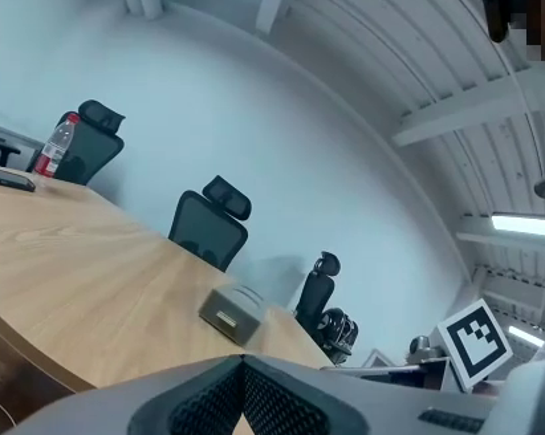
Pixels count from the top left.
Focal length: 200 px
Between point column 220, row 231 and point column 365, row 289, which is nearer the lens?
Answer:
Point column 220, row 231
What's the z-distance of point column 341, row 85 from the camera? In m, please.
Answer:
About 1.91 m
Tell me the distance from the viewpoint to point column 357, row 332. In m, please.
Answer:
About 1.52 m
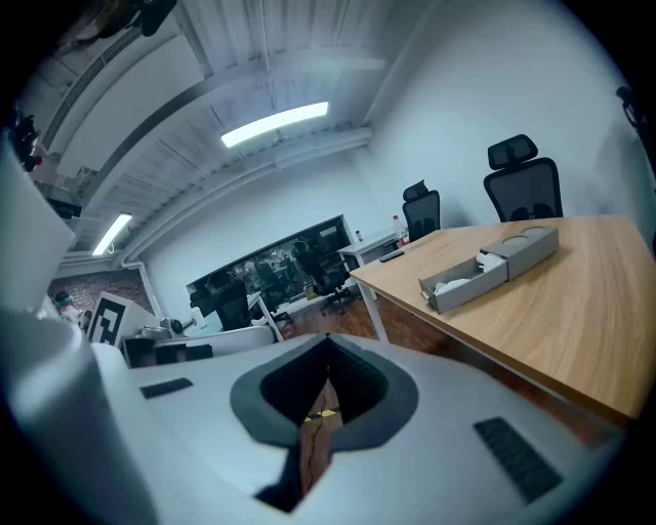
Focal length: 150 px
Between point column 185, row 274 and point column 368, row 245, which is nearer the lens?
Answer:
Point column 368, row 245
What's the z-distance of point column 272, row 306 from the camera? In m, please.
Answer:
About 2.30 m
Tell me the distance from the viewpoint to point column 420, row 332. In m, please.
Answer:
About 1.12 m
